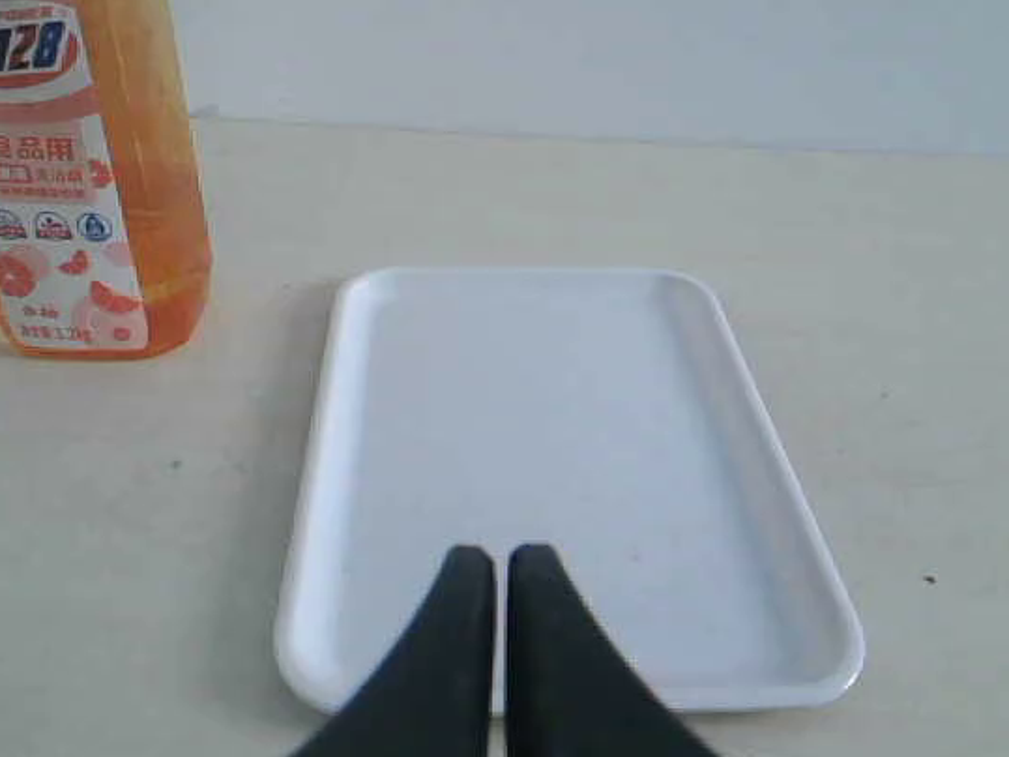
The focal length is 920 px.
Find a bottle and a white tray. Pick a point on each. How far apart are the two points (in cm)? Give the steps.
Bottle: at (51, 81), depth: about 35.3 cm
White tray: at (579, 411), depth: about 41.7 cm
Offset across the image: about 24.2 cm
Depth offset = 41.7 - 35.3 = 6.4 cm
Distance = sqrt(offset across the image^2 + depth offset^2) = sqrt(24.2^2 + 6.4^2) = 25.0 cm
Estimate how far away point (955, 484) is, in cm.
39.2
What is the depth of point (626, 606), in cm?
33.1
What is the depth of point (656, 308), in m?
0.490
